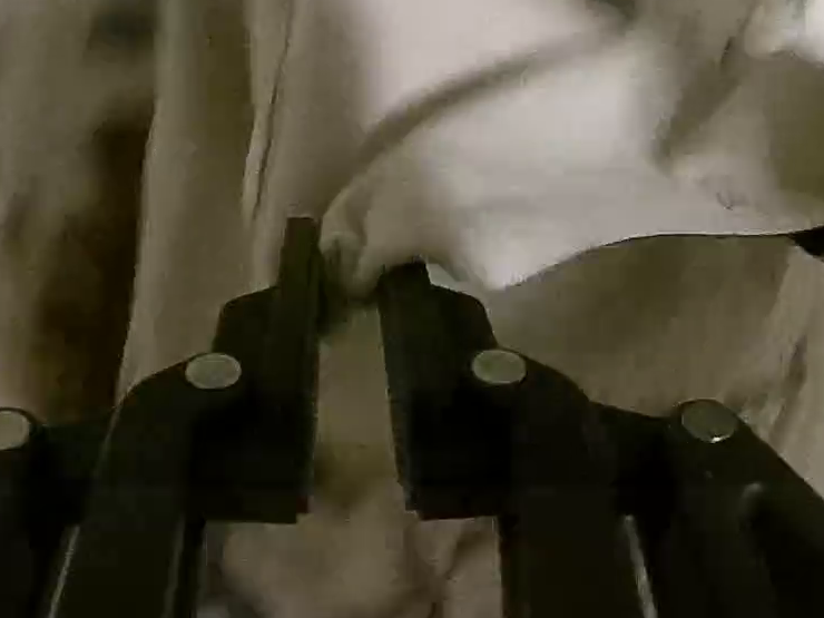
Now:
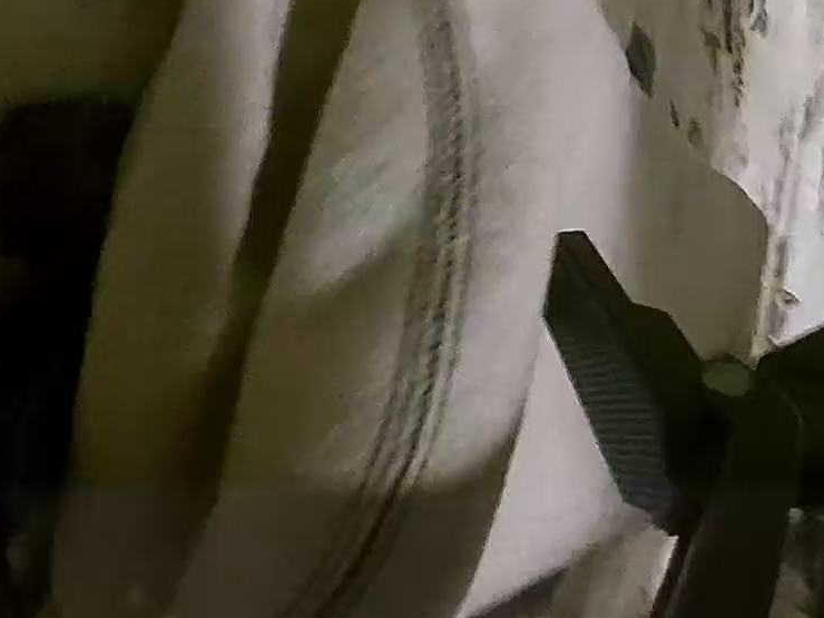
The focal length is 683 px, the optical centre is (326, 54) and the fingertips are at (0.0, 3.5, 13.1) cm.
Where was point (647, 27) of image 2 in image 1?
out of view
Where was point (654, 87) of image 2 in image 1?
[648, 19]
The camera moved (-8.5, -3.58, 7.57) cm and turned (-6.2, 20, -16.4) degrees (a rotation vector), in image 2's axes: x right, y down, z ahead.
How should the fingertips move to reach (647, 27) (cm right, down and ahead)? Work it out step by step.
Match in image 1: out of view, so can't triangulate
Depth ≈ 24.5 cm
Right of the camera ≈ 12.5 cm
Down from the camera ≈ -1.0 cm
From the fingertips = (right, down, depth) − fingertips = (12.5, -1.0, 24.5) − (0.0, 3.5, 13.1) = (12.5, -4.5, 11.4) cm
Between the fingers? no
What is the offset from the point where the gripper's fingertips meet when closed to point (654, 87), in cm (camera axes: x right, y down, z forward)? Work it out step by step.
Match in image 1: (648, 19)
Lens distortion: noticeable, but triangulation still works here
Without the rotation = (648, 19) rotated by (6.2, -20, 16.4) degrees = (399, 4)
Shift in x = 399 − 654 = -255 px
Pixels from centre = 399 − 326 = 73 px
Depth = (focal length × move right − pixels from centre × move ahead) / shift = (683 × (-8.5) − 73 × 7.57) / (-255) = (-5805.5 − 552.61) / (-255) = -6358.11 / (-255) = 24.9 cm
Right of the camera ≈ 13.0 cm
Down from the camera ≈ 1.3 cm
From the fingertips = (right, down, depth) − fingertips = (13.0, 1.3, 24.9) − (0.0, 3.5, 13.1) = (13.0, -2.2, 11.8) cm
Between the fingers? no
